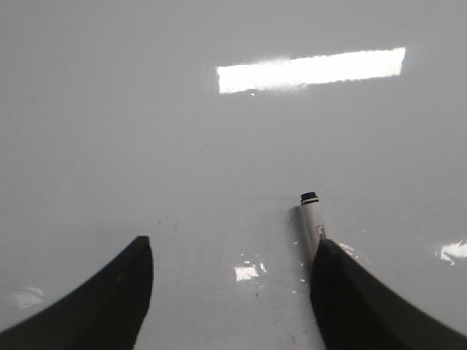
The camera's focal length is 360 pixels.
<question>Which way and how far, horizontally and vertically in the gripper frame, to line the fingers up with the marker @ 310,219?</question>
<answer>You'd move 6.8 cm to the right and 8.3 cm down.</answer>
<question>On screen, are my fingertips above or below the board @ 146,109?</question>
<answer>In the image, the fingertips are below the board @ 146,109.</answer>
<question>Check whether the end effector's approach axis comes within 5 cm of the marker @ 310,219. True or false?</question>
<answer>False.</answer>
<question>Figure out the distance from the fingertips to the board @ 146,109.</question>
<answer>Close to 24.5 cm.</answer>
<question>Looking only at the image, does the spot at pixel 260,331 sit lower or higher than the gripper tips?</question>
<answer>In the image, the spot at pixel 260,331 appears lower than the gripper tips.</answer>
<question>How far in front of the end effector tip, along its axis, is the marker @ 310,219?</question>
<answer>About 17.2 cm, forward only.</answer>
